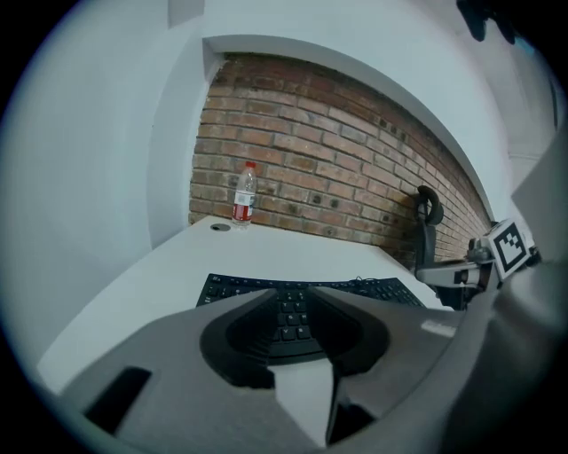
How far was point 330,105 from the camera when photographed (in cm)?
39.9

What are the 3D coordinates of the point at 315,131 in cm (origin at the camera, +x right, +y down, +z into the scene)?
(10.3, -34.8, 43.2)

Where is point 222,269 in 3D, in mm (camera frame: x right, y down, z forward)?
(-130, 87, 245)

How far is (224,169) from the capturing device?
0.448 m

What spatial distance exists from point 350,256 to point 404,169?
512 millimetres

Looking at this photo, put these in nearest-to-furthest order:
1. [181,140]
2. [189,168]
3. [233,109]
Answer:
[181,140]
[233,109]
[189,168]

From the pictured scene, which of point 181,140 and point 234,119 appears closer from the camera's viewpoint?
point 181,140

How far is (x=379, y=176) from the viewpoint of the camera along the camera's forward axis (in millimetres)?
498

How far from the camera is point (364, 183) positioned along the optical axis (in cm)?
50.2

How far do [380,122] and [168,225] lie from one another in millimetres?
938

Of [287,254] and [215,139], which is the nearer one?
[287,254]

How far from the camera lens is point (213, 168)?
0.442 metres

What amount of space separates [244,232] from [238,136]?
0.349 m

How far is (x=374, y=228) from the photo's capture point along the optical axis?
569 millimetres

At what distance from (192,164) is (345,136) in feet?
1.984

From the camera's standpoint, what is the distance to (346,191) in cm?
50.8

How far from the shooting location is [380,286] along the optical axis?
0.245m

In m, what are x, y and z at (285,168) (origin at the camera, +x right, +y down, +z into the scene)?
(-0.008, -0.210, 0.465)

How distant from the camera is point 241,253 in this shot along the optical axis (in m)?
0.316

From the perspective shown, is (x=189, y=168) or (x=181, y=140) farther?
(x=189, y=168)

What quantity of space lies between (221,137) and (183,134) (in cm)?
13.7

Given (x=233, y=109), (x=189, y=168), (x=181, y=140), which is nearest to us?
(x=181, y=140)

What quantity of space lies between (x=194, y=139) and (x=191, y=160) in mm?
83
